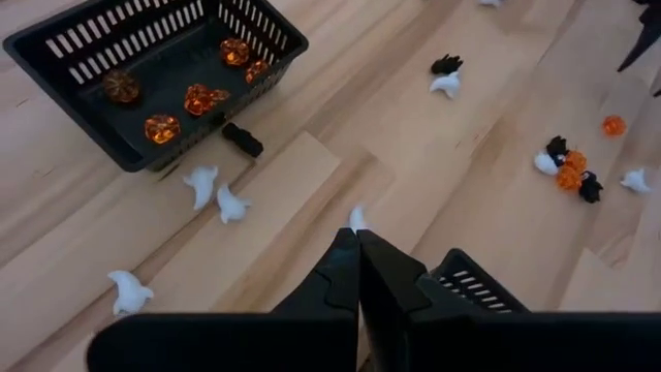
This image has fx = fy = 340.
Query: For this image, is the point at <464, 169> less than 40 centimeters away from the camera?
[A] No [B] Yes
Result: B
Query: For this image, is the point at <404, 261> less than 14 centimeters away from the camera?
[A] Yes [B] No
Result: A
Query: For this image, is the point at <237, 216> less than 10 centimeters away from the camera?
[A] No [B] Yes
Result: A
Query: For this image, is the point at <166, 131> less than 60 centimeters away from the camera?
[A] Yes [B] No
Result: A
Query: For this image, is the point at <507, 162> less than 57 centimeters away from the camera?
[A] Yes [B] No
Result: A
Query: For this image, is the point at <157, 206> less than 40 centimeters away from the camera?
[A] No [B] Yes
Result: B
